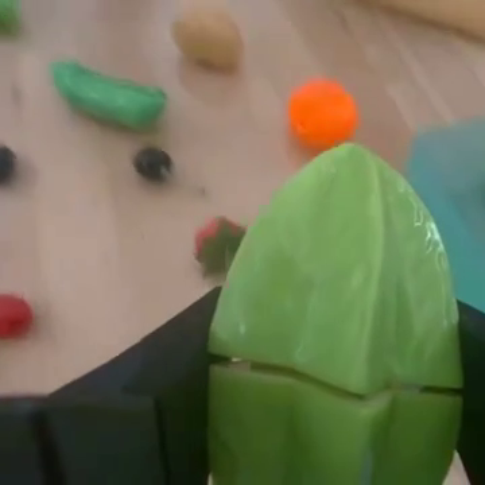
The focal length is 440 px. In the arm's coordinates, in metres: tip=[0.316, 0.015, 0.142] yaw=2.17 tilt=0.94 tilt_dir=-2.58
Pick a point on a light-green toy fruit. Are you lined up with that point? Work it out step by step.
Light-green toy fruit: pixel (334, 288)
Where the gripper would land if it went straight down: (331, 312)
Gap right in the image ≈ -0.005 m
Gap up in the image ≈ -0.009 m (as if seen from straight overhead; perspective puts the point's pixel above the landing spot)
Image right, in the arm's axes = (cos(yaw), sin(yaw)) = (cos(2.17), sin(2.17)) = (-0.564, 0.826)
Image up, in the arm's axes = (-sin(yaw), cos(yaw)) = (-0.826, -0.564)
Move = gap right × image right + gap up × image up = -0.005 × (-0.564, 0.826) + (-0.009) × (-0.826, -0.564) = (0.010, 0.001) m
Goal = tip + move = (0.316, 0.015) + (0.010, 0.001) = (0.326, 0.016) m
Distance to move = √(0.010² + 0.001²) = 0.010 m
Lined up (within 0.02 m)? 0.010 < 0.02, so yes
